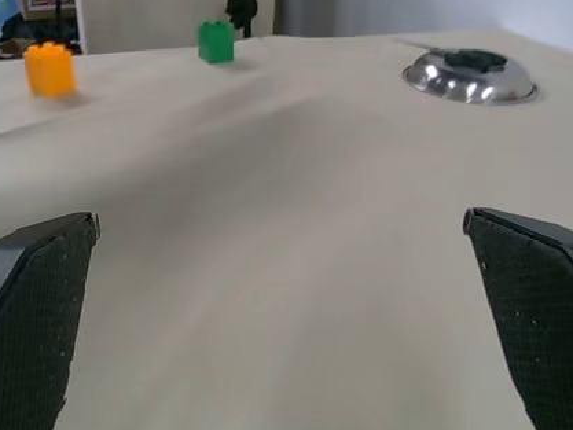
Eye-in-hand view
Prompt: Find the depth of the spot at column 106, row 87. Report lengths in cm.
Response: 52.6

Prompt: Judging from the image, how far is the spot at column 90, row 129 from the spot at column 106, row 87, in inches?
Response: 4.0

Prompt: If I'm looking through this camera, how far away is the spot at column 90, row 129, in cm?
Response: 44.2

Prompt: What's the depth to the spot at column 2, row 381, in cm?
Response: 6.4

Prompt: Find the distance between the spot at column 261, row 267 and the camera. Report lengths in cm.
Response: 29.8

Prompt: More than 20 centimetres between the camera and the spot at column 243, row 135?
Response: yes

